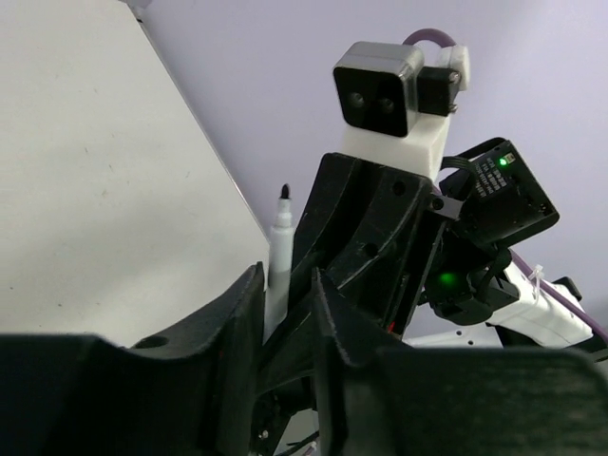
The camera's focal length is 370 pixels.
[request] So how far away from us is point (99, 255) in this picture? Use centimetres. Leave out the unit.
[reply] 44.0
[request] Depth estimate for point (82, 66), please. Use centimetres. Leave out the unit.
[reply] 54.9
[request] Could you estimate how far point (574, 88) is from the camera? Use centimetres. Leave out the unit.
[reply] 59.0
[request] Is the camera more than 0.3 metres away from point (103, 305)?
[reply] Yes.
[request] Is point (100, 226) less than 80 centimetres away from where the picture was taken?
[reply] Yes.
